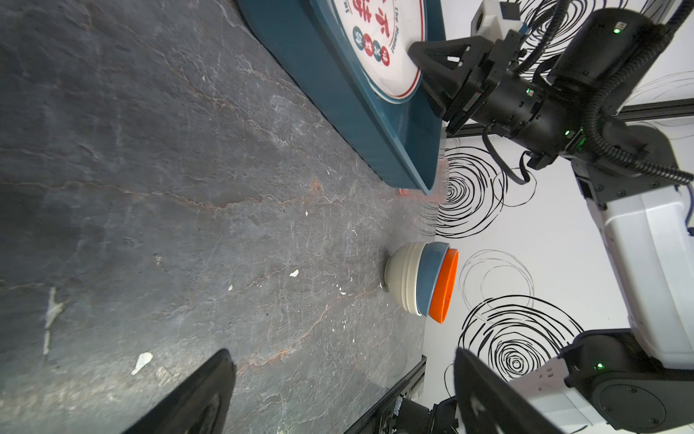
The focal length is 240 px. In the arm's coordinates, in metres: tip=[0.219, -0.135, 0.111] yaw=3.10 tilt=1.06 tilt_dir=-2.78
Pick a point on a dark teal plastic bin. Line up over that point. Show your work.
Dark teal plastic bin: at (391, 133)
Where the gripper would land: (192, 298)
Offset right in the image: about 0.138 m
Offset up in the image: about 0.108 m
Image right, in the arm's axes = (cos(yaw), sin(yaw)) = (cos(3.10), sin(3.10)) = (-0.999, 0.042)
Image up, in the arm's axes = (-sin(yaw), cos(yaw)) = (-0.042, -0.999)
Move = offset right * image right + offset up * image up = 0.138 * (-0.999, 0.042) + 0.108 * (-0.042, -0.999) = (-0.142, -0.102) m
New position = tip + move = (0.219, -0.135) + (-0.142, -0.102) = (0.077, -0.237) m
Distance to move = sqrt((-0.142)^2 + (-0.102)^2) = 0.175 m
Already lined up (within 0.02 m)? 0.175 >= 0.02, so no
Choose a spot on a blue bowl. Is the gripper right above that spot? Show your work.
Blue bowl: at (435, 250)
Where the gripper would land: (192, 298)
Offset right in the image: about 0.305 m
Offset up in the image: about -0.024 m (measured parallel to the ground, though from here the point appears above the landing spot)
Image right, in the arm's axes = (cos(yaw), sin(yaw)) = (cos(3.10), sin(3.10)) = (-0.999, 0.042)
Image up, in the arm's axes = (-sin(yaw), cos(yaw)) = (-0.042, -0.999)
Move = offset right * image right + offset up * image up = 0.305 * (-0.999, 0.042) + (-0.024) * (-0.042, -0.999) = (-0.304, 0.037) m
New position = tip + move = (0.219, -0.135) + (-0.304, 0.037) = (-0.085, -0.098) m
Distance to move = sqrt((-0.304)^2 + 0.037^2) = 0.306 m
Lined up (within 0.02 m)? 0.306 >= 0.02, so no
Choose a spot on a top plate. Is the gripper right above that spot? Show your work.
Top plate: at (381, 24)
Where the gripper would land: (192, 298)
Offset right in the image: about 0.194 m
Offset up in the image: about 0.229 m
Image right, in the arm's axes = (cos(yaw), sin(yaw)) = (cos(3.10), sin(3.10)) = (-0.999, 0.042)
Image up, in the arm's axes = (-sin(yaw), cos(yaw)) = (-0.042, -0.999)
Move = offset right * image right + offset up * image up = 0.194 * (-0.999, 0.042) + 0.229 * (-0.042, -0.999) = (-0.203, -0.221) m
New position = tip + move = (0.219, -0.135) + (-0.203, -0.221) = (0.016, -0.356) m
Distance to move = sqrt((-0.203)^2 + (-0.221)^2) = 0.300 m
Lined up (within 0.02 m)? 0.300 >= 0.02, so no
